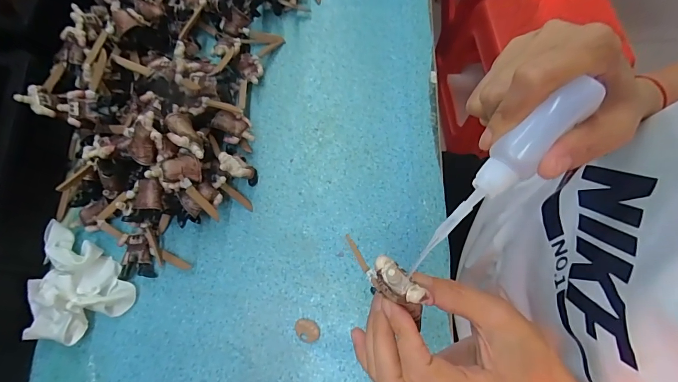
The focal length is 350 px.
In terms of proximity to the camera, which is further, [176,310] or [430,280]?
[176,310]

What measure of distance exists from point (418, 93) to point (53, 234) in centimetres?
42.7

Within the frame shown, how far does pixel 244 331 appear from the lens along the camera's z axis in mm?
342

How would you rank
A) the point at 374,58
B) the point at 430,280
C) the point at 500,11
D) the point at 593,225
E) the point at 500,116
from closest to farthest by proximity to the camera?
the point at 500,116 → the point at 430,280 → the point at 593,225 → the point at 374,58 → the point at 500,11

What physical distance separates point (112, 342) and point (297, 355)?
0.618 ft

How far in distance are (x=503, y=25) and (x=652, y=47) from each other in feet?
2.36

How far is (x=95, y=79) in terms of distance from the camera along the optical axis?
13.47 inches

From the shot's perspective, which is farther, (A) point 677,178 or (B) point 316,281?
(B) point 316,281

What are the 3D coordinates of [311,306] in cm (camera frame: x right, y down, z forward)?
(-2.9, 11.5, 35.0)

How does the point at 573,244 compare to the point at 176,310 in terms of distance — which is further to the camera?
the point at 176,310

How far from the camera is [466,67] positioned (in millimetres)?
1256

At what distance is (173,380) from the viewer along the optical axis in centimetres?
33.2

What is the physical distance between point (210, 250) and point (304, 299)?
0.374ft

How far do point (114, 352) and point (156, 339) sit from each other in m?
0.04

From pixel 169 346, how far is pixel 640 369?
0.37m

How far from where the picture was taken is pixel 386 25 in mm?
458

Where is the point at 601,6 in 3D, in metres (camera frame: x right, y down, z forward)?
(0.615, -0.435, 0.882)

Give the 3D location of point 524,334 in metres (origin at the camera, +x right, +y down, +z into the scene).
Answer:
(0.103, 0.080, 0.205)

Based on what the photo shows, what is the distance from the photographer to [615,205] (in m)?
0.26

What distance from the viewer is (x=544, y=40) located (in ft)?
0.59

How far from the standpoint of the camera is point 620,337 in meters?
0.23

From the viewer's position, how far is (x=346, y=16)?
460mm

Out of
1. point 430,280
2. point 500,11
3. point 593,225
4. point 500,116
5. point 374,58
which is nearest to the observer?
point 500,116
